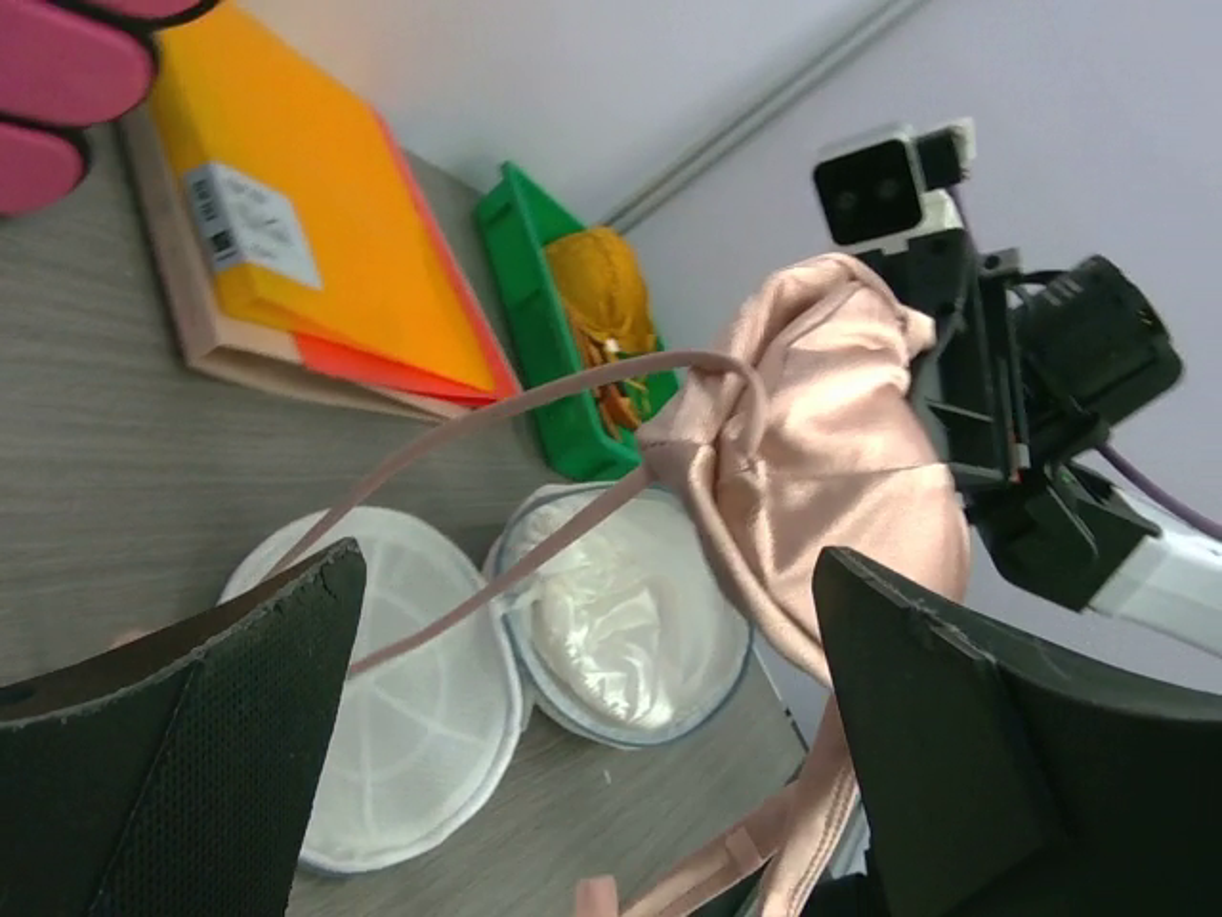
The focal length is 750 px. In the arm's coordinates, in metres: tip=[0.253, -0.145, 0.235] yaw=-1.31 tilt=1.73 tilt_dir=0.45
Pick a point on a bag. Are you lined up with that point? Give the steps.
Bag: at (787, 438)
Where the gripper would land if lowered vertically: (58, 894)
Gap right in the image ~ 0.026 m
Gap up in the image ~ 0.035 m
Image right, in the arm's axes = (cos(yaw), sin(yaw)) = (cos(-1.31), sin(-1.31)) = (0.258, -0.966)
Image up, in the arm's axes = (-sin(yaw), cos(yaw)) = (0.966, 0.258)
Move = gap right * image right + gap up * image up = 0.026 * (0.258, -0.966) + 0.035 * (0.966, 0.258) = (0.041, -0.016) m
Goal = tip + move = (0.253, -0.145) + (0.041, -0.016) = (0.294, -0.161) m
Length of the move = sqrt(0.041**2 + (-0.016)**2) = 0.044 m
Lined up (within 0.02 m)? 0.044 >= 0.02, so no
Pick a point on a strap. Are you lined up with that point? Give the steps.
Strap: at (711, 362)
Where the gripper would land if lowered vertically: (58, 894)
Gap right in the image ~ 0.003 m
Gap up in the image ~ 0.045 m
Image right, in the arm's axes = (cos(yaw), sin(yaw)) = (cos(-1.31), sin(-1.31)) = (0.258, -0.966)
Image up, in the arm's axes = (-sin(yaw), cos(yaw)) = (0.966, 0.258)
Move = gap right * image right + gap up * image up = 0.003 * (0.258, -0.966) + 0.045 * (0.966, 0.258) = (0.044, 0.009) m
Goal = tip + move = (0.253, -0.145) + (0.044, 0.009) = (0.297, -0.136) m
Length of the move = sqrt(0.044**2 + 0.009**2) = 0.045 m
Lined up (within 0.02 m)? 0.045 >= 0.02, so no
